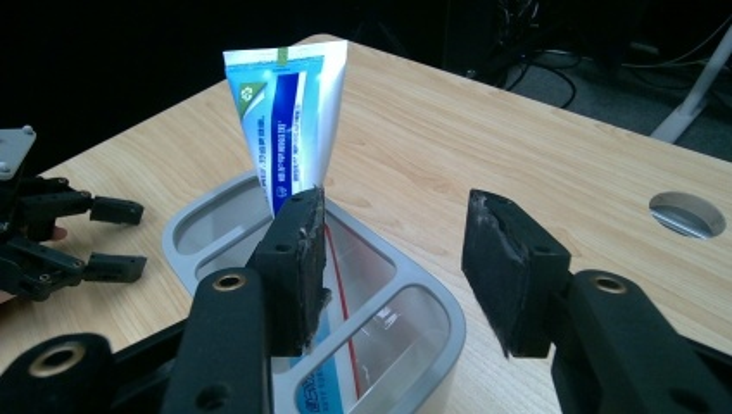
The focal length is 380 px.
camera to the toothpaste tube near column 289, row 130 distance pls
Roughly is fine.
15 centimetres
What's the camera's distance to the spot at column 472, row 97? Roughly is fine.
44 centimetres
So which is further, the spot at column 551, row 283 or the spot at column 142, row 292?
the spot at column 142, row 292
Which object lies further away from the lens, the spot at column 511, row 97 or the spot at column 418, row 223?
the spot at column 511, row 97
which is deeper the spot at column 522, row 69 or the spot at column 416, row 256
the spot at column 522, row 69
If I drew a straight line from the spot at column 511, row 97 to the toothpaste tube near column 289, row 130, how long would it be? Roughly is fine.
36 centimetres
